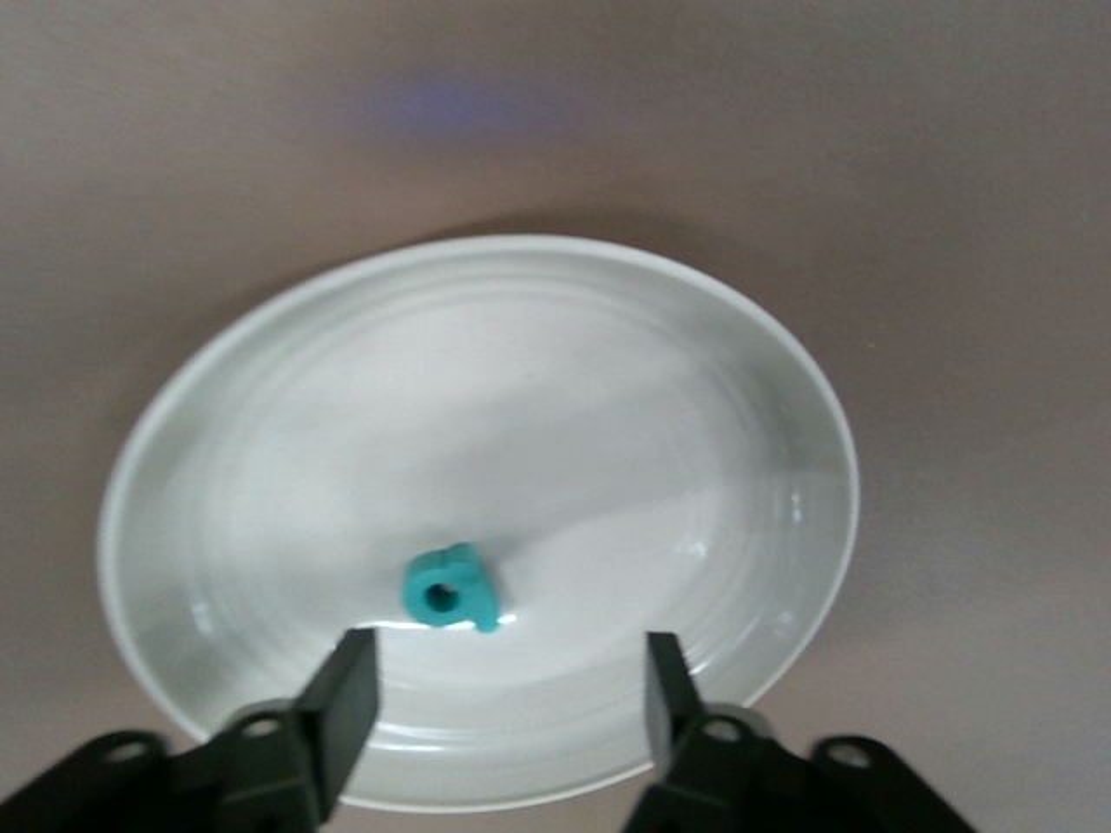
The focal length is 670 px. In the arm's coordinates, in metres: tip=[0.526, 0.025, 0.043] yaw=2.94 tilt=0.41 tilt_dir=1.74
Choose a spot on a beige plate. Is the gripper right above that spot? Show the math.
Beige plate: pixel (523, 400)
Spot straight below the gripper: (499, 552)
Gap right in the image ≈ 0.009 m
Gap up in the image ≈ 0.051 m
Image right, in the arm's axes = (cos(yaw), sin(yaw)) = (cos(2.94), sin(2.94)) = (-0.980, 0.200)
Image up, in the arm's axes = (-sin(yaw), cos(yaw)) = (-0.200, -0.980)
Move = gap right × image right + gap up × image up = 0.009 × (-0.980, 0.200) + 0.051 × (-0.200, -0.980) = (-0.019, -0.048) m
Goal = tip + move = (0.526, 0.025) + (-0.019, -0.048) = (0.507, -0.023) m
Distance to move = √((-0.019)² + (-0.048)²) = 0.052 m
Lined up (within 0.02 m)? 0.052 ≥ 0.02, so no
